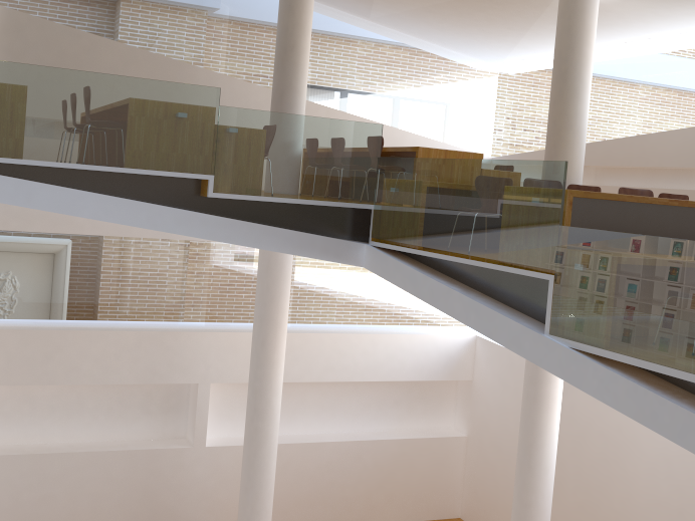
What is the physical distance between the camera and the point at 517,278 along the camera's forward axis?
22.8 ft

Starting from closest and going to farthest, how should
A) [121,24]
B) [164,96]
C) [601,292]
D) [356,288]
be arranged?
[601,292] → [164,96] → [121,24] → [356,288]

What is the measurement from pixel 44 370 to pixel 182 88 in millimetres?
5676

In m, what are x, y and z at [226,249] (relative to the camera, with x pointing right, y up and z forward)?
(-1.74, 0.16, 12.79)

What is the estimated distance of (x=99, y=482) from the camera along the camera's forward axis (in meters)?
12.2

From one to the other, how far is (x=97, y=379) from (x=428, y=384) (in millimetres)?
5371

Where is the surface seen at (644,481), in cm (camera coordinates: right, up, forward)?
(357, -266, 1092)

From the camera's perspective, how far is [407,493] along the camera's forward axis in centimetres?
1419

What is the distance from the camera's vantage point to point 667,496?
10579 millimetres

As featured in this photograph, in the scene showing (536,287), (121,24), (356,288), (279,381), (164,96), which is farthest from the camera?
(356,288)

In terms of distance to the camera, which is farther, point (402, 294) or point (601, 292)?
point (402, 294)

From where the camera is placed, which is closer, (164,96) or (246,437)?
(164,96)

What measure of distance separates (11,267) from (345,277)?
481cm

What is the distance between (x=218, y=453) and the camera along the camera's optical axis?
1283 centimetres

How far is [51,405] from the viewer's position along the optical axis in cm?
1222

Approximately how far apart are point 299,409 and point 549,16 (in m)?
6.81

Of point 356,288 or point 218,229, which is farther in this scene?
point 356,288

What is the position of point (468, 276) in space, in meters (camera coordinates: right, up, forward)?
(1.01, -0.13, 7.50)

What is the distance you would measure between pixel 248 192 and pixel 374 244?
1321 mm

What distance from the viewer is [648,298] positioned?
5.51 meters

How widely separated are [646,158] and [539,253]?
5.35m

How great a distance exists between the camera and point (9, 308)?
11676mm

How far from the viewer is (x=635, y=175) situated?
1153cm
